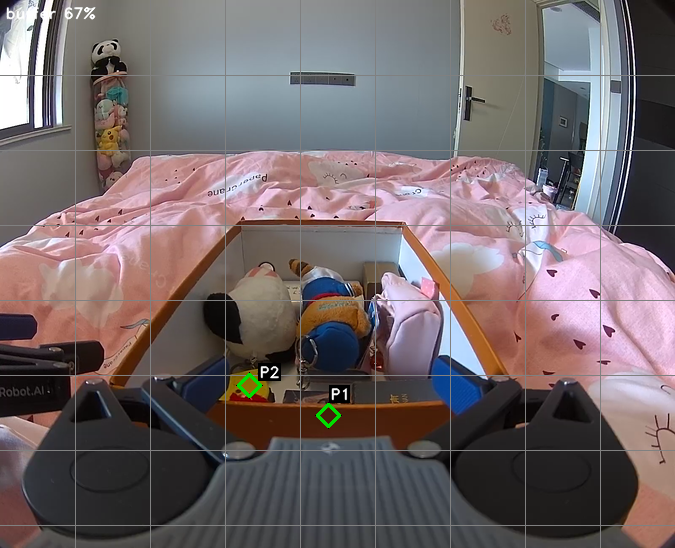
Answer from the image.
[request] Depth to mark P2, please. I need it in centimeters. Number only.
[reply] 26.5
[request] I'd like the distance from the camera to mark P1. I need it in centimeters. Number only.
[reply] 13.1
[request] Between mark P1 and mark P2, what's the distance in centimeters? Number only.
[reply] 15.6
